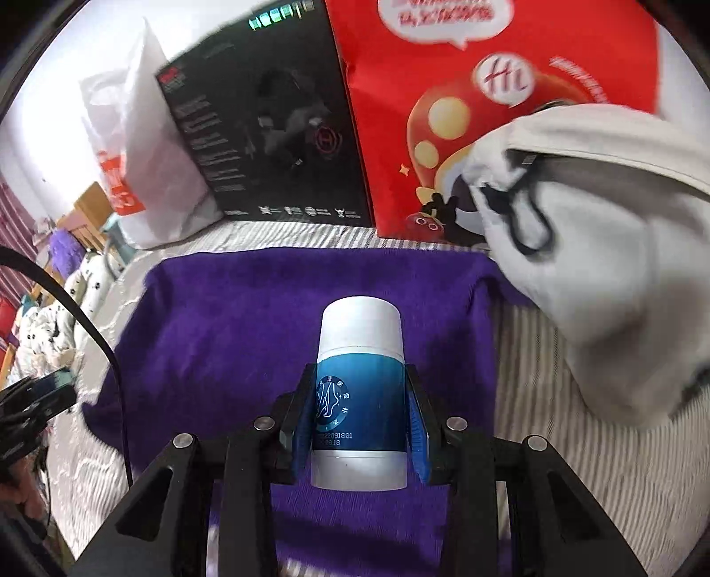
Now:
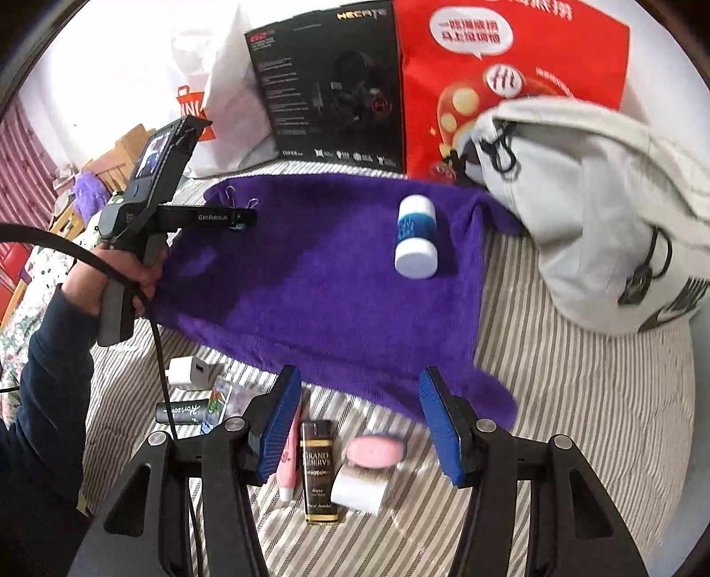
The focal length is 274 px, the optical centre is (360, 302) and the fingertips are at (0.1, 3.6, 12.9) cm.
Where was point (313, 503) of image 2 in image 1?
out of view
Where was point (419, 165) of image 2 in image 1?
[391, 217]
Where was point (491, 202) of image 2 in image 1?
[500, 277]
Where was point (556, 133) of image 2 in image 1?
[615, 175]
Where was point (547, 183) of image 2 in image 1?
[598, 262]
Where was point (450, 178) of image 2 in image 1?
[435, 231]
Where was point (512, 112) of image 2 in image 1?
[538, 138]
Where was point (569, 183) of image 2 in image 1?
[629, 254]
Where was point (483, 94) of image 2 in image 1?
[474, 104]
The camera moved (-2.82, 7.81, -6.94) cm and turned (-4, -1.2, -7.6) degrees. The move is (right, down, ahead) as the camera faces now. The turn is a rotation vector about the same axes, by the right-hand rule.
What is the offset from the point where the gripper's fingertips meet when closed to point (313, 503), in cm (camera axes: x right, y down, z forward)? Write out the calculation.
Match in image 1: out of view, so can't triangulate
Depth by eye ~ 14.6 cm
Right of the camera ~ -3.2 cm
Down from the camera ~ 13.6 cm
From the fingertips = (right, down, depth) - fingertips = (-3.2, 13.6, 14.6) - (0.1, 3.6, 12.9) = (-3.3, 10.0, 1.7) cm
If I closed now, would that point be between the fingertips? no
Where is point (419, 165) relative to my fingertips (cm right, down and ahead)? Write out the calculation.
Match in image 1: (391, 217)
Lens distortion: too large to triangulate
Depth by eye ~ 29.2 cm
Right of the camera ~ 7.0 cm
Down from the camera ~ -16.4 cm
From the fingertips = (right, down, depth) - fingertips = (7.0, -16.4, 29.2) - (0.1, 3.6, 12.9) = (6.9, -20.0, 16.3) cm
If I closed now, would that point be between the fingertips? no
